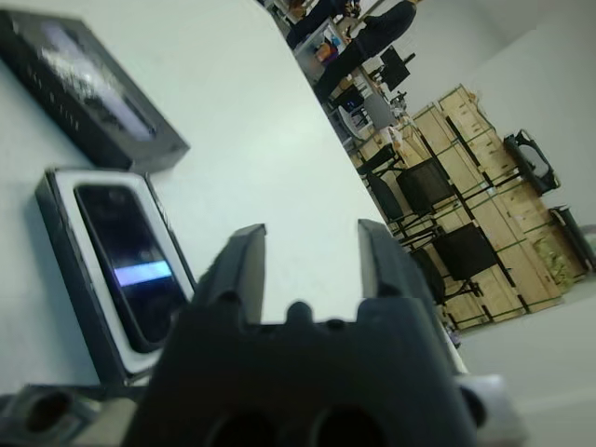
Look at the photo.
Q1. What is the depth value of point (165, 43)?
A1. 11 inches.

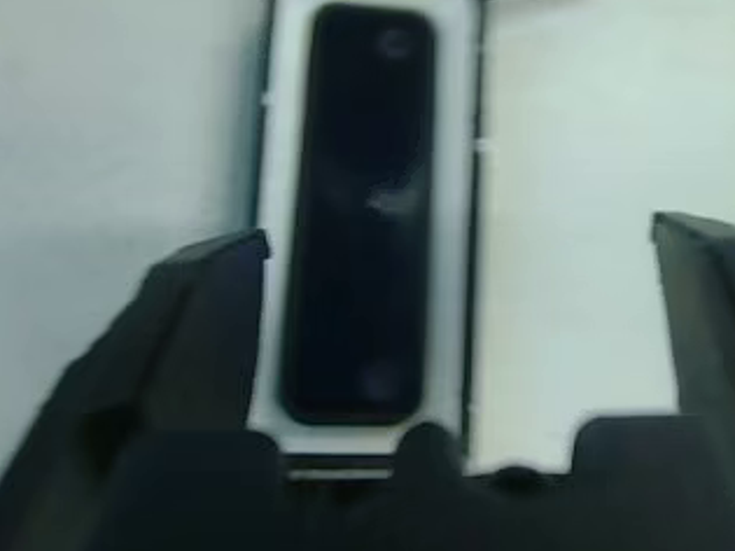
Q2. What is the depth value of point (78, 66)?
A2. 7 inches.

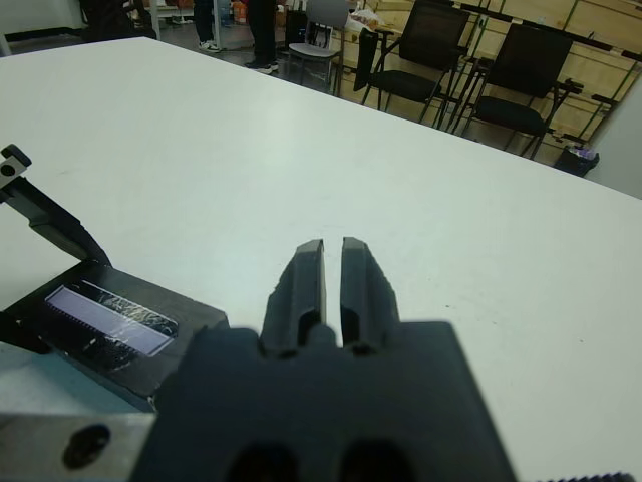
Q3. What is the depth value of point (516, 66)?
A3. 70 inches.

